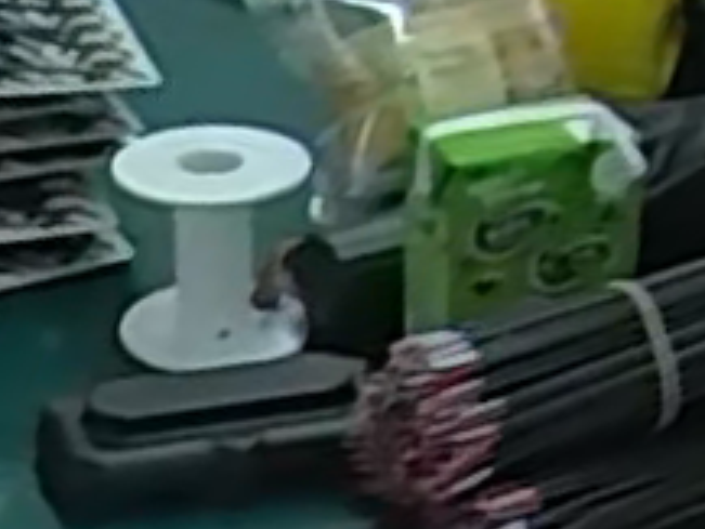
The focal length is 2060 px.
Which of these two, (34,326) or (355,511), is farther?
(34,326)

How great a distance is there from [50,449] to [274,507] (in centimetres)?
6.8

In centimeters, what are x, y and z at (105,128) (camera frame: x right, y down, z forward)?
(-8.8, -4.9, 73.2)

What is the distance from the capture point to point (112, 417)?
0.608m

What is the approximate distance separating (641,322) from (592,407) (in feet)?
0.087

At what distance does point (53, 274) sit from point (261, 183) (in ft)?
0.351

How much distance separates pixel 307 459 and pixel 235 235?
95 millimetres

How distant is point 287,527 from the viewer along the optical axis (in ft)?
1.978

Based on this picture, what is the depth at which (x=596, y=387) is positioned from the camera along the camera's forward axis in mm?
541

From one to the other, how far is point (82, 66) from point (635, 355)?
10.45 inches

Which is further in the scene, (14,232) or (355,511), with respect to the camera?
(14,232)

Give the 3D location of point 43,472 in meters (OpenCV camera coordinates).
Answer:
(-0.091, 0.061, 0.604)

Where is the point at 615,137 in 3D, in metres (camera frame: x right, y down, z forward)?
(0.078, -0.038, 0.622)

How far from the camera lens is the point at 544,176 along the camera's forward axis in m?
0.621

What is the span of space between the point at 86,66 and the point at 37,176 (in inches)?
1.73

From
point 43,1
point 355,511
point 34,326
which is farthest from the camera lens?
point 43,1

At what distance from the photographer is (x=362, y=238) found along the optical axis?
0.680 metres

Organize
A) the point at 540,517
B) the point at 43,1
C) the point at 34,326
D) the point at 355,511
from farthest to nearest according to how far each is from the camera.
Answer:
the point at 43,1 > the point at 34,326 > the point at 355,511 > the point at 540,517

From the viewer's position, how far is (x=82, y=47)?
0.741m

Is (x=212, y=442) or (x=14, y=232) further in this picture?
(x=14, y=232)

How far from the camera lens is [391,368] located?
0.542 metres

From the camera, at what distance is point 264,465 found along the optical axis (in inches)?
23.97

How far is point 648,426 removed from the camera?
545 mm
